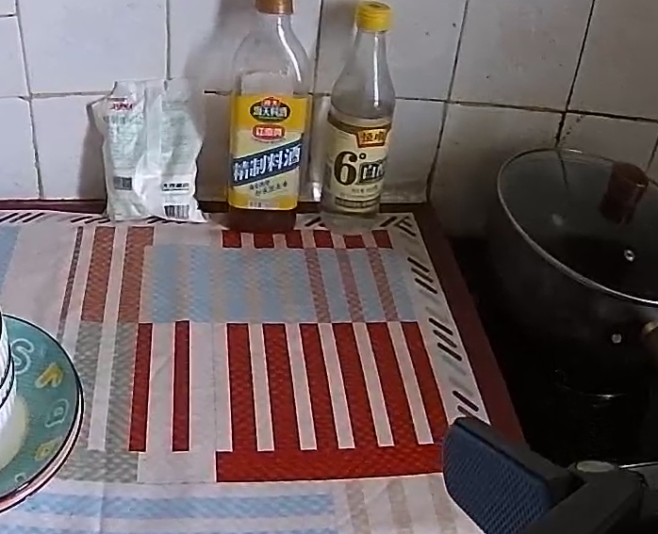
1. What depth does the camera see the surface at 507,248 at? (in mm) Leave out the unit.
663
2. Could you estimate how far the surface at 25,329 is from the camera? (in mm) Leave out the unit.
542
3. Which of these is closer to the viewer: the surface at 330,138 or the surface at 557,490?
surface at 557,490
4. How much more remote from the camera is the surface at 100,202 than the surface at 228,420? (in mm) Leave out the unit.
207
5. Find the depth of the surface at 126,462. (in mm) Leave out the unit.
512
